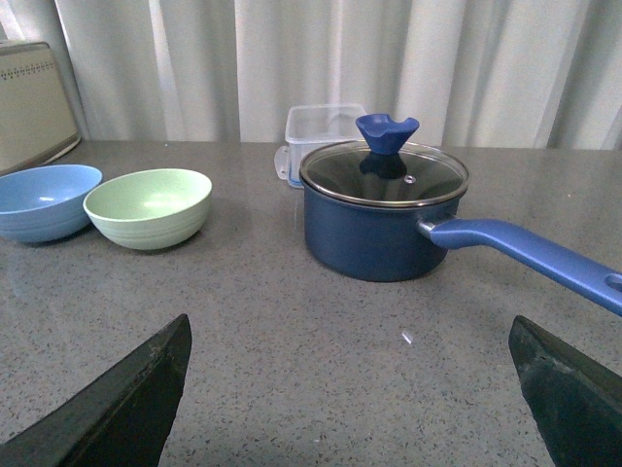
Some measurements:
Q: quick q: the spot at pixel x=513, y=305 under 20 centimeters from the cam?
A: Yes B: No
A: B: No
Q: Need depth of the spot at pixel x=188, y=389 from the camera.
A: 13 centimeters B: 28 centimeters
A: B: 28 centimeters
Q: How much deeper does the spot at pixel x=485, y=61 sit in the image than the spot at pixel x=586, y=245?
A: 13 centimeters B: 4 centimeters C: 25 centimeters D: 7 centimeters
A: C: 25 centimeters
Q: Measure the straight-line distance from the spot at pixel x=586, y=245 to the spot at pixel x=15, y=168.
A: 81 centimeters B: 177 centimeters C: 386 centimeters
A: A: 81 centimeters
